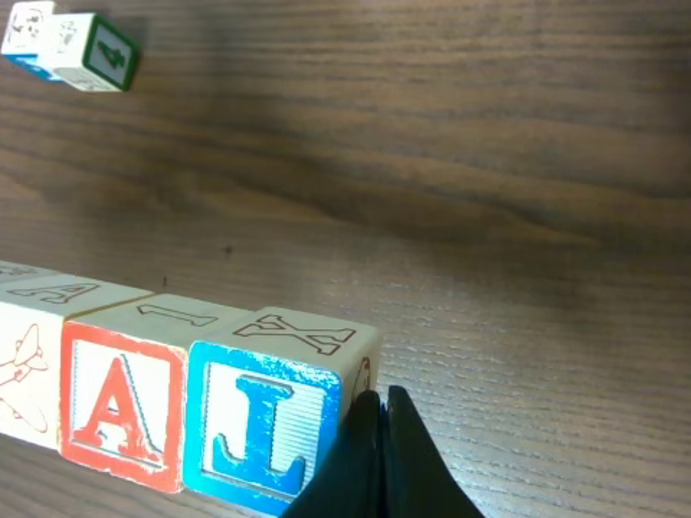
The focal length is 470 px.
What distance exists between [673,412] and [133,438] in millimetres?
172

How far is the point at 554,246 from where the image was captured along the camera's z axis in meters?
0.180

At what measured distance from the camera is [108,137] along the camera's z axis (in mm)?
264

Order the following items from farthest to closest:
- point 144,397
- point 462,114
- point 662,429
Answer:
point 462,114 > point 662,429 > point 144,397

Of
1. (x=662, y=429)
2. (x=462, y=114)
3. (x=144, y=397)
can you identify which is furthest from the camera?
(x=462, y=114)

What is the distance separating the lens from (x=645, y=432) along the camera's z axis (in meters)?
0.160

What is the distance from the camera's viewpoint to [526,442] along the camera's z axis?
0.173 m

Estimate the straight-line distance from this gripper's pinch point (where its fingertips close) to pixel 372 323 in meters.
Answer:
0.105

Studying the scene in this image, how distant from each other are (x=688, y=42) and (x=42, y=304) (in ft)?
0.763

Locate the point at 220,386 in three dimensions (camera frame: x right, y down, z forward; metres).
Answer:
(-0.022, 0.023, 0.086)

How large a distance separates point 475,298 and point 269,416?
123 mm

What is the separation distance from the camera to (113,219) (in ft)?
0.831

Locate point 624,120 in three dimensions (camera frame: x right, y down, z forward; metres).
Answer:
(0.111, -0.055, 0.178)

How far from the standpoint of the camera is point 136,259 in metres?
0.244

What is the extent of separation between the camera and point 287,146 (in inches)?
8.90

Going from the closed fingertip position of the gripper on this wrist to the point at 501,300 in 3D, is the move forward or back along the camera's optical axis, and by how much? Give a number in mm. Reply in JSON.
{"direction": "forward", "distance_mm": 88}

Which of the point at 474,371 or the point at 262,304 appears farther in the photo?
the point at 262,304

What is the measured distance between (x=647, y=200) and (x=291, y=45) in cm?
17.7

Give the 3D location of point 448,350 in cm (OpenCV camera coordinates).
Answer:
(4.2, 3.7, 18.7)

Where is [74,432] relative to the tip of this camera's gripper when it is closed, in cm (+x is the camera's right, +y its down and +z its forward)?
(-5.9, 0.0, 0.1)

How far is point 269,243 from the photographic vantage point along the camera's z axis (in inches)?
8.69

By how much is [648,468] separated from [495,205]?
0.364ft

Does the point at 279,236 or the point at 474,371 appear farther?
the point at 279,236

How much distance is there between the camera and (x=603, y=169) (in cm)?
17.8

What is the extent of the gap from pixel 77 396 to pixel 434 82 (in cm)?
18.0

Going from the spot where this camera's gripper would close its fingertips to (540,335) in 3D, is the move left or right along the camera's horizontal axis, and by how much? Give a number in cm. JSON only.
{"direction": "right", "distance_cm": 7.1}
